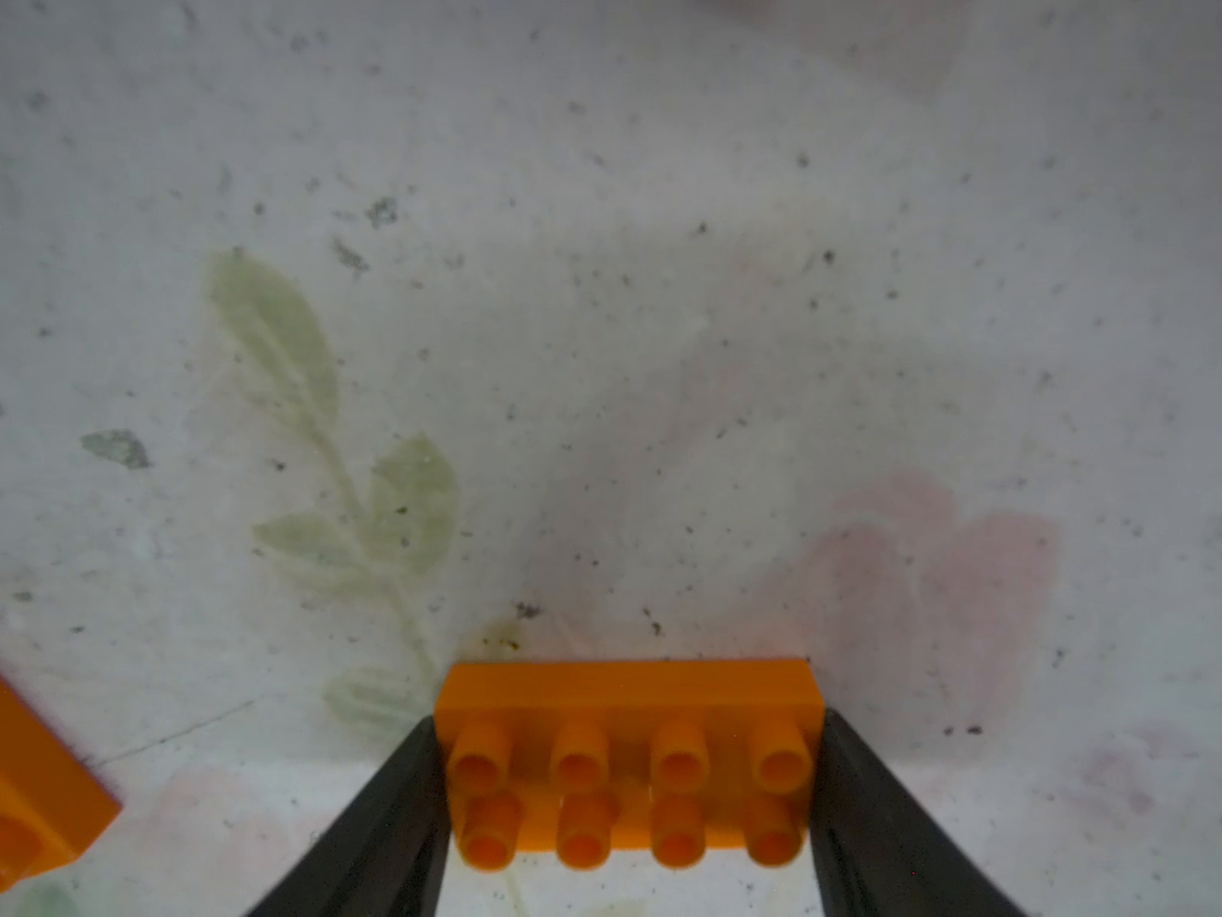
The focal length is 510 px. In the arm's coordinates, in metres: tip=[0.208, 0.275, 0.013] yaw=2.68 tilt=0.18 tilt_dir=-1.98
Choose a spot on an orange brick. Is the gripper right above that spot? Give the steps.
Orange brick: pixel (596, 756)
Where the gripper would land: (626, 741)
Gap right in the image ≈ -0.004 m
Gap up in the image ≈ 0.009 m (measured in the arm's xy plane; from this camera angle, the point appears below the landing spot)
Image right, in the arm's axes = (cos(yaw), sin(yaw)) = (cos(2.68), sin(2.68)) = (-0.895, 0.445)
Image up, in the arm's axes = (-sin(yaw), cos(yaw)) = (-0.445, -0.895)
Move = gap right · image right + gap up · image up = -0.004 · (-0.895, 0.445) + 0.009 · (-0.445, -0.895) = (0.000, -0.010) m
Goal = tip + move = (0.208, 0.275) + (0.000, -0.010) = (0.208, 0.265) m
Length of the move = √(0.000² + (-0.010)²) = 0.010 m
Lined up (within 0.02 m)? 0.010 < 0.02, so yes
